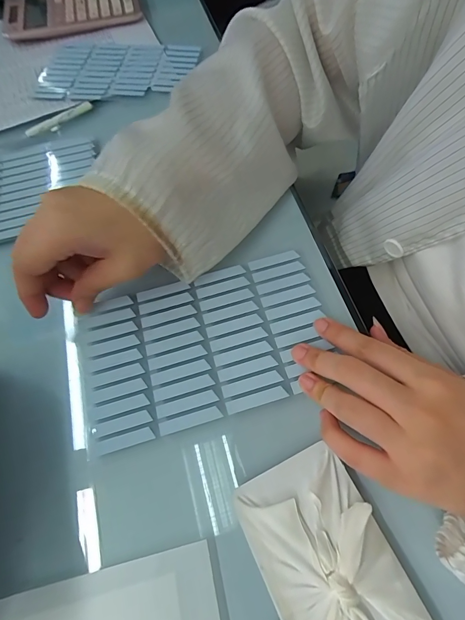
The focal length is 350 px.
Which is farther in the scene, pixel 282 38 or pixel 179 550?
pixel 282 38

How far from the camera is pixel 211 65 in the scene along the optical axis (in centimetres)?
27.9

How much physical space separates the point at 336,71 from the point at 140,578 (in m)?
0.400

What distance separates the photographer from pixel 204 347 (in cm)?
25.8

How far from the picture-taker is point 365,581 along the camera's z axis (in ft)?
0.593

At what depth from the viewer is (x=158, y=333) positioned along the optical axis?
26.7 centimetres

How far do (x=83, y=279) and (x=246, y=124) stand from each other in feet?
0.533

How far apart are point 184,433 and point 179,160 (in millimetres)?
179

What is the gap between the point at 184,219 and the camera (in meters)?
0.232

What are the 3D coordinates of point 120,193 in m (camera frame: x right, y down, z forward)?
(-0.069, -0.072, 0.217)

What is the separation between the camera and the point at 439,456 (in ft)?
0.580

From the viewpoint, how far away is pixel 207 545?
0.205 meters

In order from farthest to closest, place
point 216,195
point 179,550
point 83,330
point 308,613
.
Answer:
point 83,330 > point 216,195 > point 179,550 > point 308,613

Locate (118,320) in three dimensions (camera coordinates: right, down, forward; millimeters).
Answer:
(-88, 8, 274)

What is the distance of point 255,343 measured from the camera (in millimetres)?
255

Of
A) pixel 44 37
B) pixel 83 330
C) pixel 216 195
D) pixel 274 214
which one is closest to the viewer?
pixel 216 195

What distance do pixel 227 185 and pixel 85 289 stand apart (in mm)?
127

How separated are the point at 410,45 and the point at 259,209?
15.0cm

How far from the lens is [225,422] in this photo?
0.232 m

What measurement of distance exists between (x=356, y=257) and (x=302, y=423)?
17.0cm

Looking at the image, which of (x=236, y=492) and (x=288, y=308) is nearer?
(x=236, y=492)

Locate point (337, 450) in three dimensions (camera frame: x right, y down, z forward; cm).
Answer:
(6.1, 8.1, 19.9)

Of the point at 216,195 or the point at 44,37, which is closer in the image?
the point at 216,195
